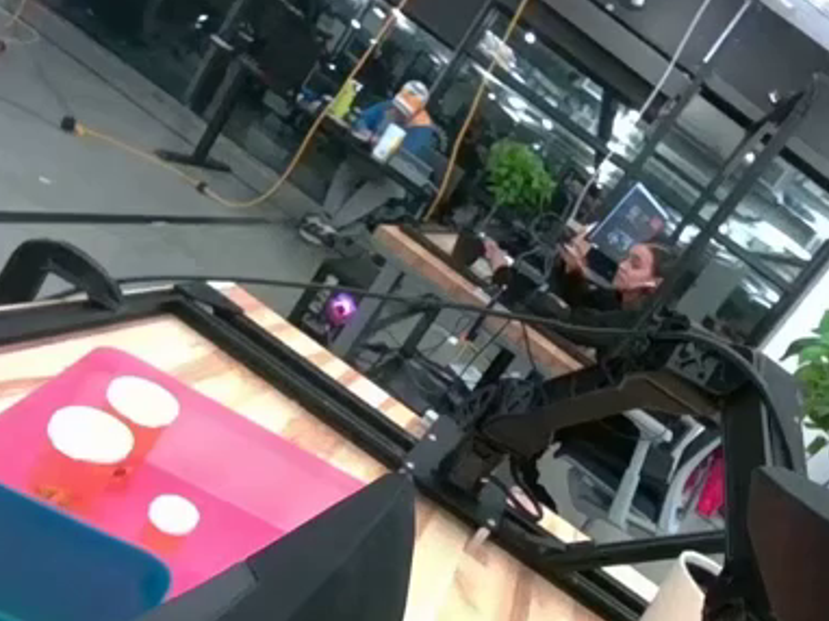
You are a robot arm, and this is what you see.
Is the white cap located at (85, 433) left or right of the gripper, and by how much in inches? Left 10.3 in
How much more must the gripper move forward for its fingers to be level with the white cap located at (85, 433) in inches? 10.8 in
